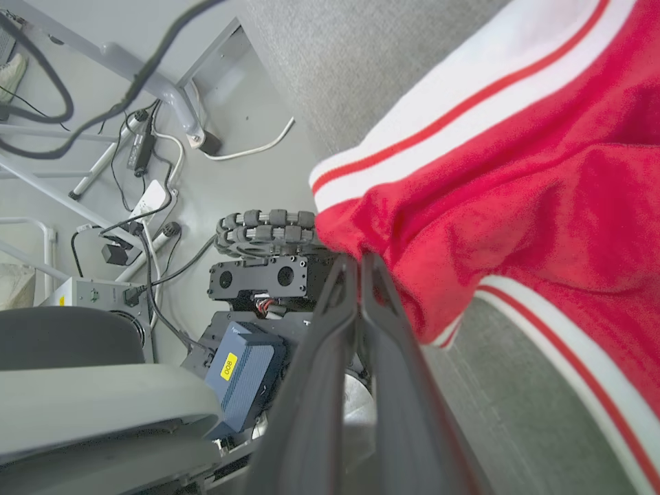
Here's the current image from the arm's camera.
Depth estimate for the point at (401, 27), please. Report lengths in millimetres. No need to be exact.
~153 millimeters.
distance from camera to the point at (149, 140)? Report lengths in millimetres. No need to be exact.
~989 millimeters.
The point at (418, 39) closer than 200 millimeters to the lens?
Yes.
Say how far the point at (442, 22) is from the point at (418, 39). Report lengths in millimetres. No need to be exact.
~12 millimeters.
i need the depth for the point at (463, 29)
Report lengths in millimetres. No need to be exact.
~135 millimeters.
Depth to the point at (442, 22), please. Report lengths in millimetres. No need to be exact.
~140 millimeters.
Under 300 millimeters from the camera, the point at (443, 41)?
Yes.
